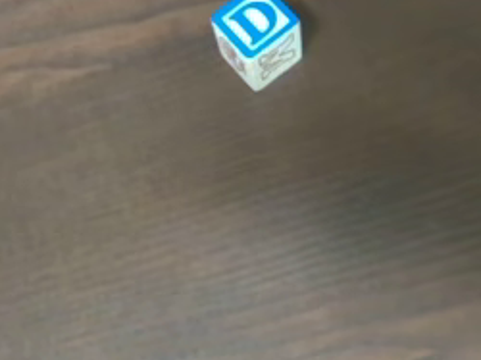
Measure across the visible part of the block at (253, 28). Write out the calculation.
True size: about 4.0 cm
Edges: (231, 0), (286, 69)
Apparent size = sqrt((286 - 231)^2 + (69 - 0)^2) = 88 px
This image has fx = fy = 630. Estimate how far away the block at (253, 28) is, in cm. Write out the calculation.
Depth = focal length * true size / apparent size = 630 * 4.0 / 88 = 28.6 cm
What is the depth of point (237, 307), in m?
0.281
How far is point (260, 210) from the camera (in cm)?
28.9
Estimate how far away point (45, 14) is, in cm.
32.5
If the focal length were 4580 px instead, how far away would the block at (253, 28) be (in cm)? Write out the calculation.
Depth = focal length * true size / apparent size = 4580 * 4.0 / 88 = 208.2 cm
